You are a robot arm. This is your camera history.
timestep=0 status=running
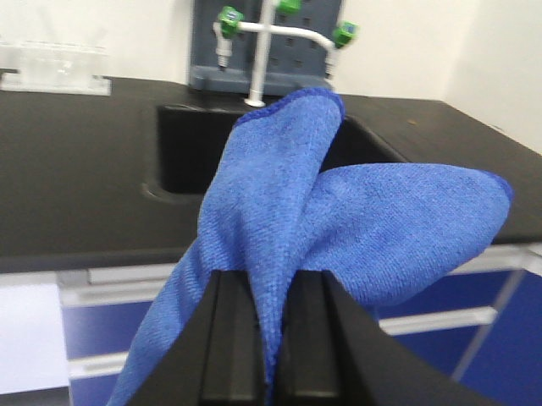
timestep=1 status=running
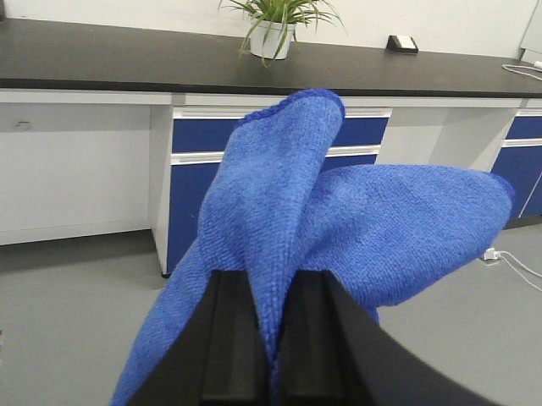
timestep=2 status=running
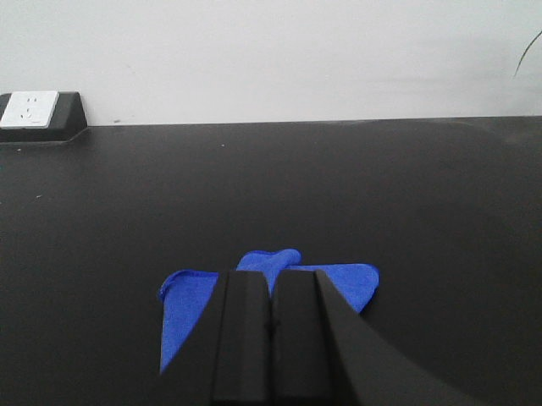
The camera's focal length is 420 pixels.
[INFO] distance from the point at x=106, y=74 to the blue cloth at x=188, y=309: 23.2 in
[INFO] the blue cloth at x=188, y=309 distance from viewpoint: 13.6 in
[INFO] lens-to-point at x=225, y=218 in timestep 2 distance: 19.1 in
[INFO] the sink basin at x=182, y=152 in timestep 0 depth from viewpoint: 39.9 in
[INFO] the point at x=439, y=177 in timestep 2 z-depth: 22.5 in
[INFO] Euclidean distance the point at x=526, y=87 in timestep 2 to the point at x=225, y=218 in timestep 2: 25.5 in
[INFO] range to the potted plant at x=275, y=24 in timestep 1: 57.3 in
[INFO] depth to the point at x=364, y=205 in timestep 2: 20.0 in
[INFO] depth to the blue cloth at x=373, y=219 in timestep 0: 5.3 in
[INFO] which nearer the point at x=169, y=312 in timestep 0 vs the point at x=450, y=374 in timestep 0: the point at x=169, y=312 in timestep 0
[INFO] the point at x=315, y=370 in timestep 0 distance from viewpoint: 3.1 in
